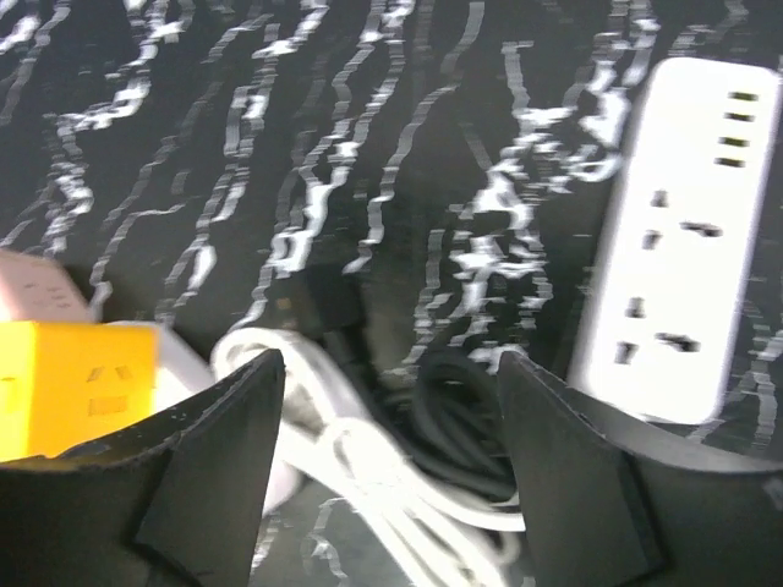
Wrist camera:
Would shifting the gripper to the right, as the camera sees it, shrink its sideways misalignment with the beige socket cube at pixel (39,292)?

No

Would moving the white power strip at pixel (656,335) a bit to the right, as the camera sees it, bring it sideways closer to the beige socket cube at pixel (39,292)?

No

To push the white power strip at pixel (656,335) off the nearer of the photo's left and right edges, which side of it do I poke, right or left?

Left

